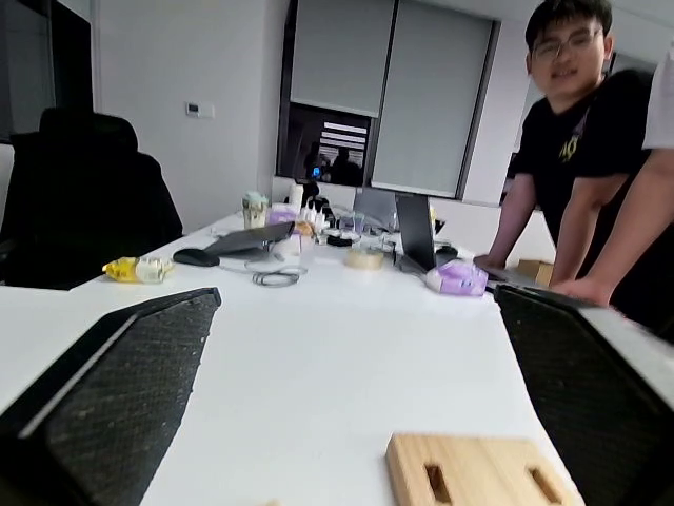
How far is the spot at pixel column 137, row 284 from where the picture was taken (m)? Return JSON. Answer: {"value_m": 0.583}
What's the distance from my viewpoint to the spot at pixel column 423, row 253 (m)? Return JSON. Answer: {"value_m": 1.021}
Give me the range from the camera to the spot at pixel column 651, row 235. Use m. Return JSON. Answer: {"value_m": 0.681}
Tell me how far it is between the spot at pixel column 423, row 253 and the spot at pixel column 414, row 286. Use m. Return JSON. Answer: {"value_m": 0.229}
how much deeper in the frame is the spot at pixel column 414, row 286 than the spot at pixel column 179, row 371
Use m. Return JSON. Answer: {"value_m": 0.750}
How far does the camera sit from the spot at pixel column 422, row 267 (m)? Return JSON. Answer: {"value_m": 1.037}
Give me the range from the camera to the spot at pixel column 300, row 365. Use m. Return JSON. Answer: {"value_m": 0.405}
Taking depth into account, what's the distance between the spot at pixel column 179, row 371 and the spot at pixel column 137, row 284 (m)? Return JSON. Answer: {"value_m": 0.612}
